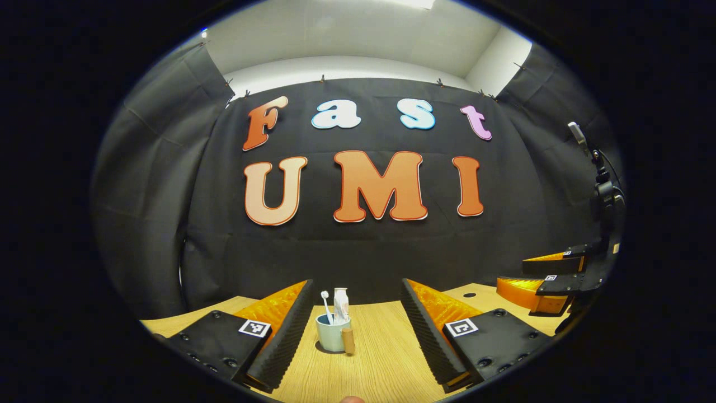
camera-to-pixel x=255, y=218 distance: 28 in
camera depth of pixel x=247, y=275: 26 in
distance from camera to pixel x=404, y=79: 37 in
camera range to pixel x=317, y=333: 16 in
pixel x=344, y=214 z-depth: 29 in
